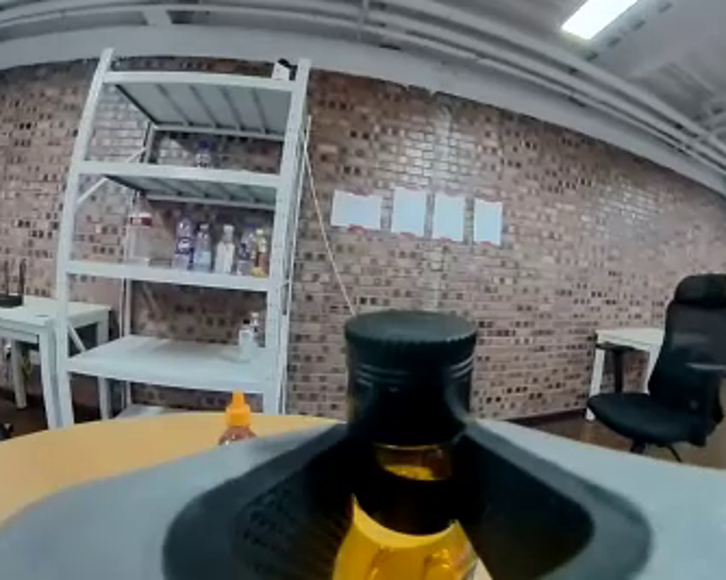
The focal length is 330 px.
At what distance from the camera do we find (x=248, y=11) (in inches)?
60.37

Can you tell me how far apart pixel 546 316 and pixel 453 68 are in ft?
6.395

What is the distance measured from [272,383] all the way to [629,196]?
10.168ft

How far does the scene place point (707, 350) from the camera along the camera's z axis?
106.4 cm

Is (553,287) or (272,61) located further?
(553,287)

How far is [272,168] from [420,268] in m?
1.087

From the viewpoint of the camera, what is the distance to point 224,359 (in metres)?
1.581

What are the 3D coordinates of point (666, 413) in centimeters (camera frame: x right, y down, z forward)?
(135.7, 60.2, 109.1)

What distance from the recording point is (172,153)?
5.823ft

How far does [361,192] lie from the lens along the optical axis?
1937 millimetres

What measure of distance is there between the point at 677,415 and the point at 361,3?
103.30 inches

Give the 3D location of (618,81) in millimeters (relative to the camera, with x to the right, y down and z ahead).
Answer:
(1735, -1443, 1600)

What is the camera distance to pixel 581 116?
6.997 ft

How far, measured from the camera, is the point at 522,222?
2123mm

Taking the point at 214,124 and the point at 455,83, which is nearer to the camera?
the point at 214,124

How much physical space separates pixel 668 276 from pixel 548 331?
161.9 centimetres

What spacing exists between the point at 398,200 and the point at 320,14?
49.33 inches

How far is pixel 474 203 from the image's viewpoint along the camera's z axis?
2057 mm

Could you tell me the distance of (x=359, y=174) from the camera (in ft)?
6.328

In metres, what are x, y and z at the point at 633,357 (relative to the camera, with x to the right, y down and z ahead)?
(2.386, 0.649, 2.339)

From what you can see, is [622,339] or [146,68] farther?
[622,339]
